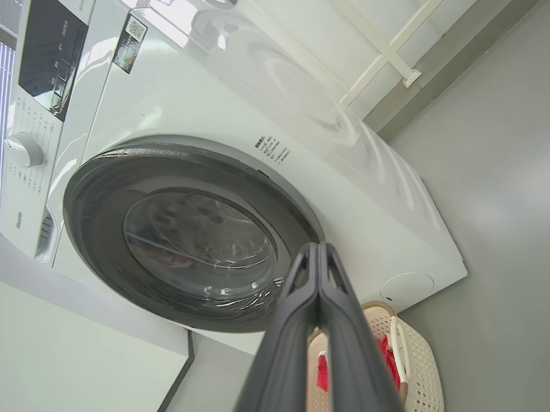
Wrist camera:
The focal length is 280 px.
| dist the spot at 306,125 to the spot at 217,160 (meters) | 0.171 |
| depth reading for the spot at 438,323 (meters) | 0.549 |
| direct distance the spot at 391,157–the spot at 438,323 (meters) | 0.447 |
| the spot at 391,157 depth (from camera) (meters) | 0.767 |
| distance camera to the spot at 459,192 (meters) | 0.713 |
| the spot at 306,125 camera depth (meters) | 0.484 |
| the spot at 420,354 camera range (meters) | 0.458 |
